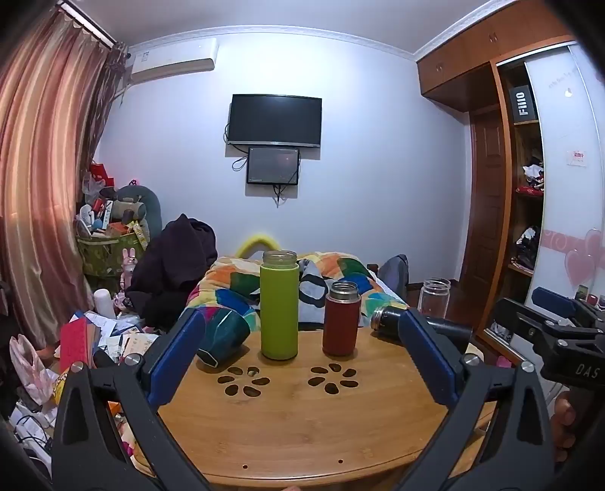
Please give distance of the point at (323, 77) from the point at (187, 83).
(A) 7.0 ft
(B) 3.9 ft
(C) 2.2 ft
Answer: (B)
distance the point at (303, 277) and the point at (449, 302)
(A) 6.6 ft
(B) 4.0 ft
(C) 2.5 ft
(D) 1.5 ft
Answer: (A)
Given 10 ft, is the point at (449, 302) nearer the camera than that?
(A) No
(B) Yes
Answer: (B)
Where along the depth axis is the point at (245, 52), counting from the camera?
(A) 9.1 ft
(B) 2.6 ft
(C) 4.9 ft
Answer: (C)
